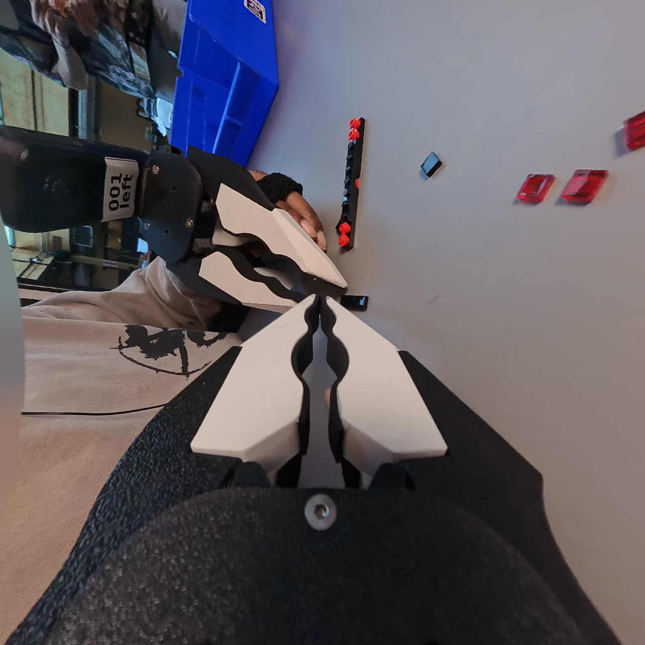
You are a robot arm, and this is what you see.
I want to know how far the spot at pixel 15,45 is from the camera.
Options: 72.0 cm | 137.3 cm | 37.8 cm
72.0 cm
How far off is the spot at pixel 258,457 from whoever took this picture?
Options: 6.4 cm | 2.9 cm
6.4 cm
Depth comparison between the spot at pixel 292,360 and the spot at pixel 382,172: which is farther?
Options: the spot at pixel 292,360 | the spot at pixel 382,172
the spot at pixel 382,172
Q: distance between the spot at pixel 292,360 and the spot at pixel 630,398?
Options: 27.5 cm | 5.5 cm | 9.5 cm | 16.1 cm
9.5 cm
